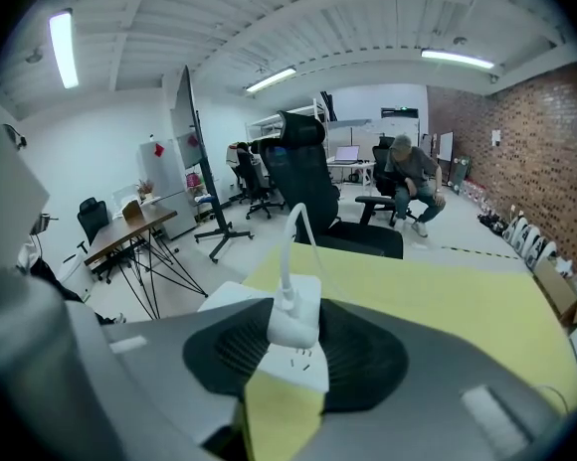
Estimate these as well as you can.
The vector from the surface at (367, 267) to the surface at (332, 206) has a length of 27.5 in.
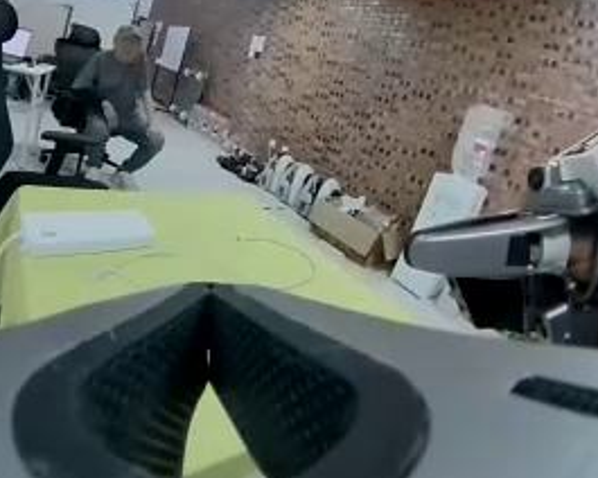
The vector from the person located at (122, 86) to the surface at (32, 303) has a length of 81.9 in.
